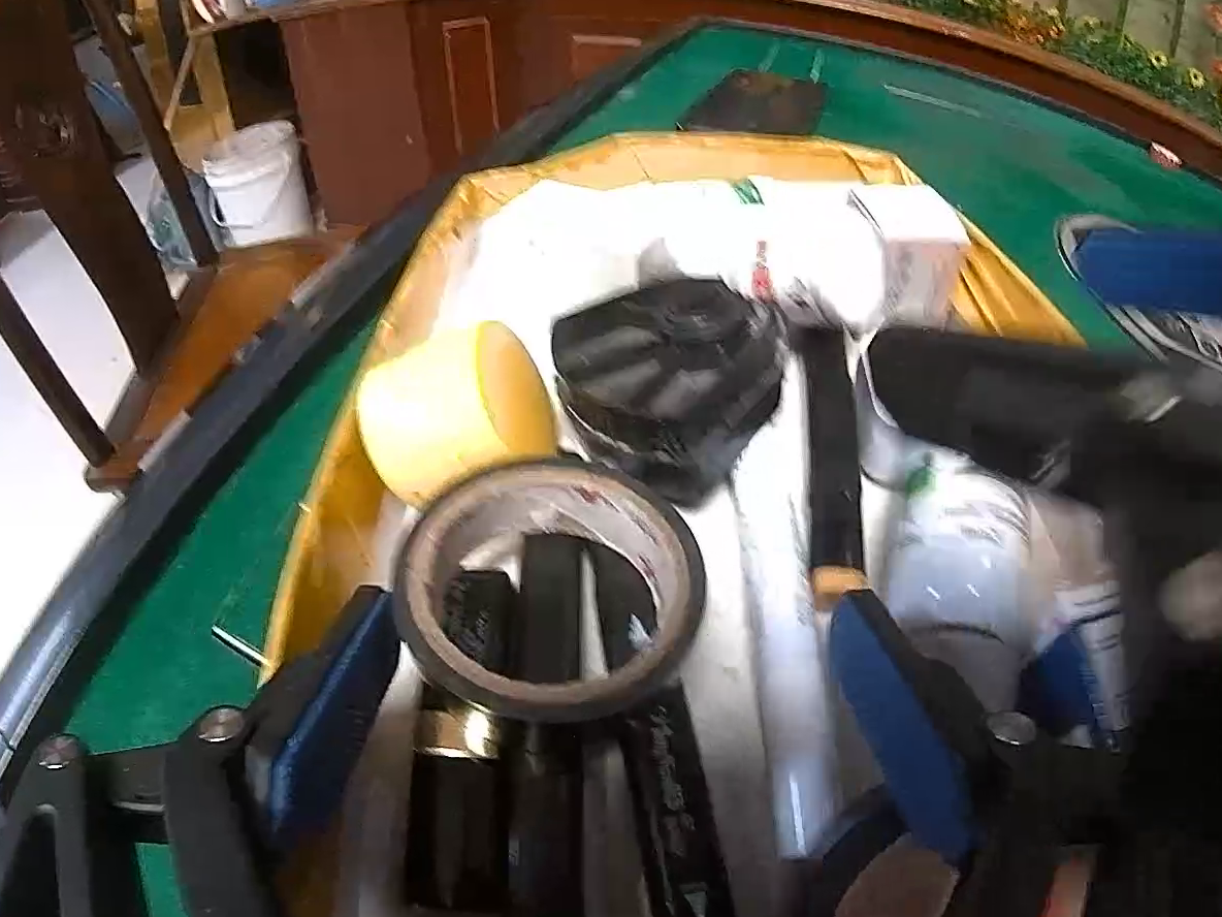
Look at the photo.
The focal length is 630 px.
<question>If you swept your gaze across the photo from one side edge to the other, which edge, left or right, should you start from to reach the white bucket seen at x=254, y=172 as late as possible?
(A) left
(B) right</question>
<answer>B</answer>
<question>Should the operator aim the camera further right or left to push the white bucket seen at x=254, y=172 out of the frame sooner?
(A) right
(B) left</question>
<answer>A</answer>
